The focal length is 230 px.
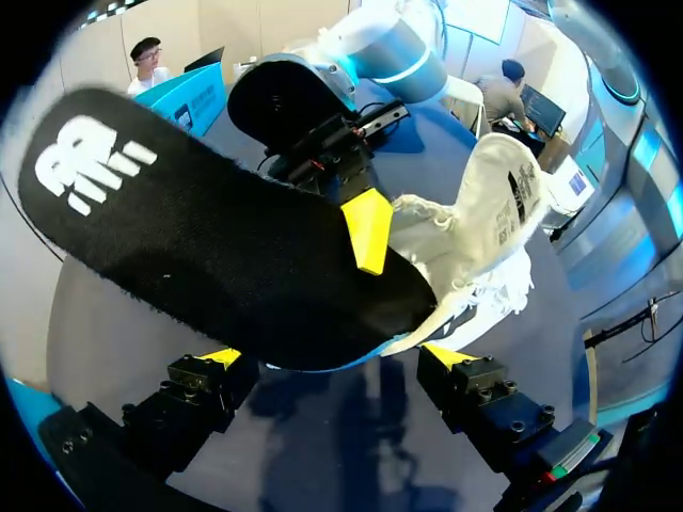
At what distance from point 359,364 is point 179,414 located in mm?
159

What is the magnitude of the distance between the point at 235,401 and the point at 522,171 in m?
0.18

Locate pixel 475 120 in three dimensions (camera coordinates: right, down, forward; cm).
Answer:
(101.9, -105.9, 121.5)

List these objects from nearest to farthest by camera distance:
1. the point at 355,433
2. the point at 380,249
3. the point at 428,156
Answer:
the point at 380,249 < the point at 355,433 < the point at 428,156

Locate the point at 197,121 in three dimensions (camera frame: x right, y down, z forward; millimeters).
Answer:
(-287, -284, 324)

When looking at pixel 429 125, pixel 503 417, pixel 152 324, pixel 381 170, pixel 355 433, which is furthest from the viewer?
pixel 429 125

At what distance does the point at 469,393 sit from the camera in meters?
0.06

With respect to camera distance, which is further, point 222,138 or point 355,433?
point 222,138

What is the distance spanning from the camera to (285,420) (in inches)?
5.88

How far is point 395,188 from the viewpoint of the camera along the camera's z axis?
293mm

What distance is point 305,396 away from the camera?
16.2 centimetres

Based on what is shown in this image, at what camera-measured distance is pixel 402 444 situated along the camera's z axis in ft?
0.46

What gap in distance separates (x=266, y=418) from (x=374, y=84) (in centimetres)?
85.7

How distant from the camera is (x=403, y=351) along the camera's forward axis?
0.611 feet

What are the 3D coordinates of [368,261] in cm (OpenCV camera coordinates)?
(1.4, 0.0, 10.6)

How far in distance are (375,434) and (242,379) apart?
0.13 metres

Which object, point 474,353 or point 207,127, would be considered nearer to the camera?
point 474,353

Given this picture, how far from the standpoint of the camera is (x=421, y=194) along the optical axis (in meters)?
0.29

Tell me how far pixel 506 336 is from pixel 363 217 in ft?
0.73

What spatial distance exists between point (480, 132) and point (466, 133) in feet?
4.80

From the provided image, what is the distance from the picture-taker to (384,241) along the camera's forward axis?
0.11m

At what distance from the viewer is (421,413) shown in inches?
6.16

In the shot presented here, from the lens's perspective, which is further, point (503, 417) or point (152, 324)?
point (152, 324)
